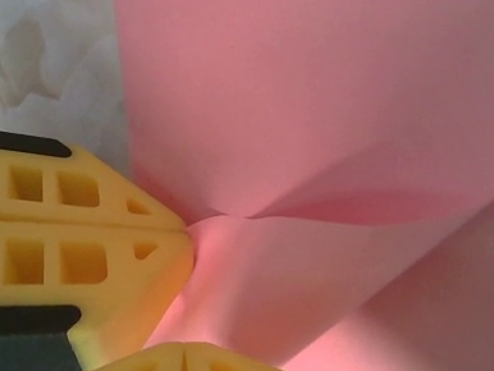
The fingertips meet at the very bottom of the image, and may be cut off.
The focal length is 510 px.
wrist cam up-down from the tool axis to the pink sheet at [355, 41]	Up: 2.2 inches
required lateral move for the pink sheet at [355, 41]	Right
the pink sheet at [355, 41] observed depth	3.5 inches
